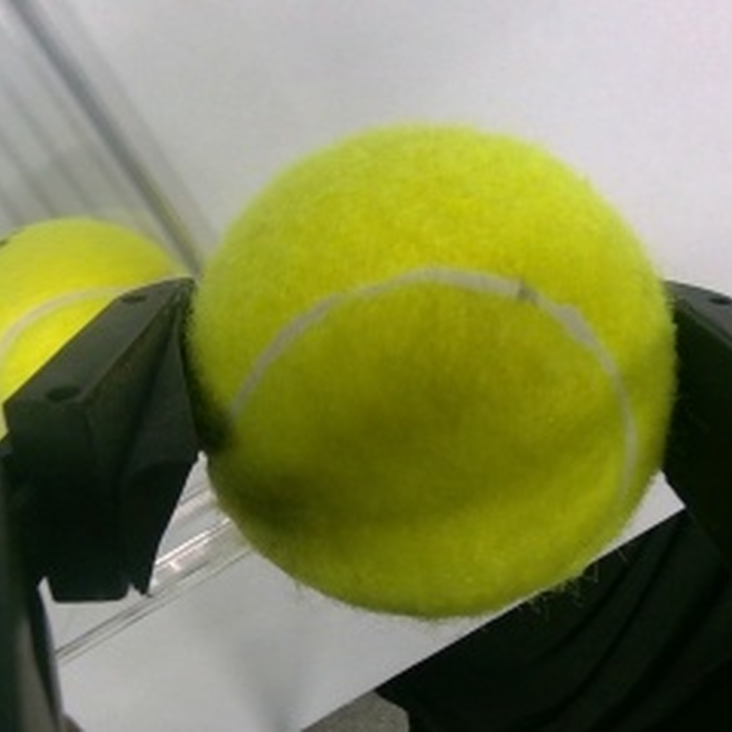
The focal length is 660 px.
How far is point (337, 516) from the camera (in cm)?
8.8
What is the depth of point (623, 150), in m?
0.228
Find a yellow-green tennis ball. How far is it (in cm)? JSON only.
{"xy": [431, 333], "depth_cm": 7.8}
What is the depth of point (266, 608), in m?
0.251
